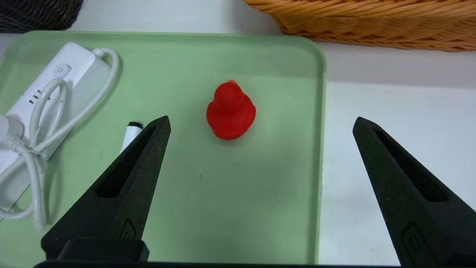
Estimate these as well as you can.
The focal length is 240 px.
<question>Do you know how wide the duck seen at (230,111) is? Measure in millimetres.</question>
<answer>44 mm</answer>
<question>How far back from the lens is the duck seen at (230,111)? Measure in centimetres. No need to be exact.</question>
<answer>21 cm</answer>
